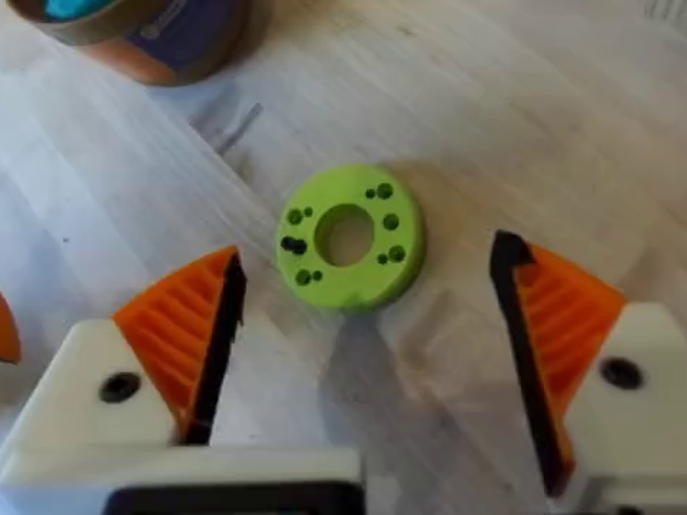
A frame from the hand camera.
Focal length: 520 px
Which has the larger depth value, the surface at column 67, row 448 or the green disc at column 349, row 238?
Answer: green disc at column 349, row 238
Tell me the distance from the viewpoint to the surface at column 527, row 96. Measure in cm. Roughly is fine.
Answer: 33
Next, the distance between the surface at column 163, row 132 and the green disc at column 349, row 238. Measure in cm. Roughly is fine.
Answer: 18
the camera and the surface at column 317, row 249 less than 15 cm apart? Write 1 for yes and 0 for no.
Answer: 0
